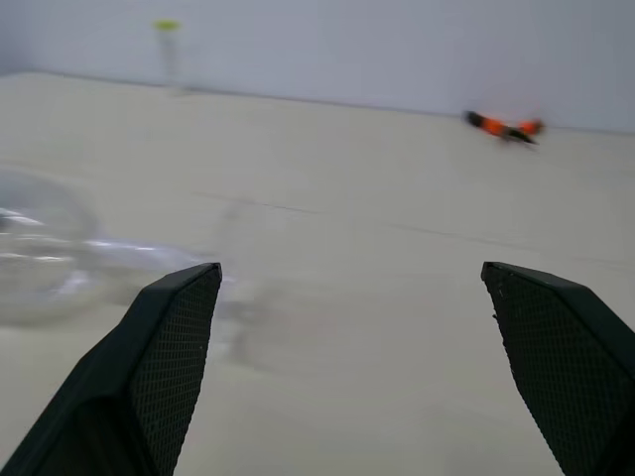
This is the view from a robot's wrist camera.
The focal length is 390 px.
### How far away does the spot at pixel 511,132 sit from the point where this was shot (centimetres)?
Roughly 53.8 centimetres.

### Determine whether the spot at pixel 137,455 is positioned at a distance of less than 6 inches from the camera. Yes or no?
yes

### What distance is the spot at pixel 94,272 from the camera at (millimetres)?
Close to 253 millimetres.

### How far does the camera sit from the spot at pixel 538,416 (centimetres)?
Approximately 7.8 centimetres.

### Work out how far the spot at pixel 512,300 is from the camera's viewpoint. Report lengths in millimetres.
Close to 89 millimetres.

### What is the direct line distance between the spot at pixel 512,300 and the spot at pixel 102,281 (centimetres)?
They're about 23.8 centimetres apart.

